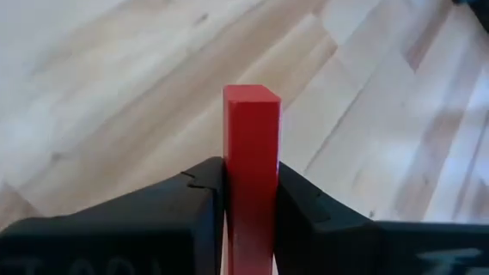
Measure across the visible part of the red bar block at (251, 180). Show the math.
True size ≈ 1.4 cm
Endpoints: (228, 180), (277, 180)
Size in pixels = 277 - 228 = 49 px
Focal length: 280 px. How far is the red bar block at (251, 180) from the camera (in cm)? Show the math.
Depth = focal length * true size / size in pixels = 280 * 1.4 / 49 = 8.0 cm
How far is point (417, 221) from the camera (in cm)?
26.5
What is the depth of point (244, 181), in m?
0.079
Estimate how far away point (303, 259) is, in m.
0.061
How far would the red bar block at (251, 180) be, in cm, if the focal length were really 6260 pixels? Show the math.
Depth = focal length * true size / size in pixels = 6260 * 1.4 / 49 = 178.9 cm
